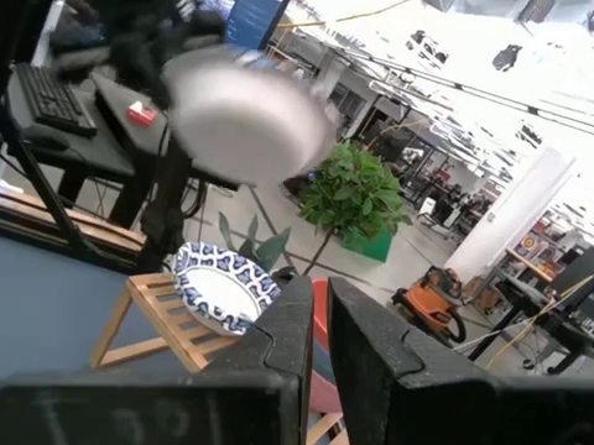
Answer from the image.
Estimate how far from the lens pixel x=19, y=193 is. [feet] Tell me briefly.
Around 2.7 feet.
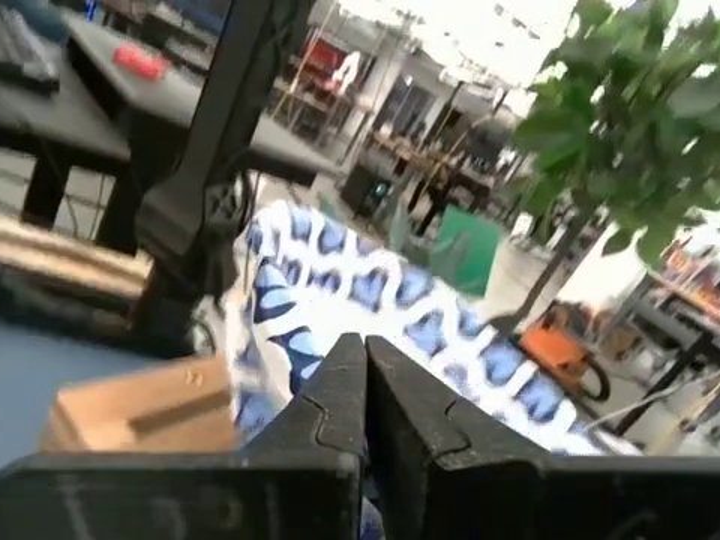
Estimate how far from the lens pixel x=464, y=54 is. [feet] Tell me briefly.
Around 13.7 feet.
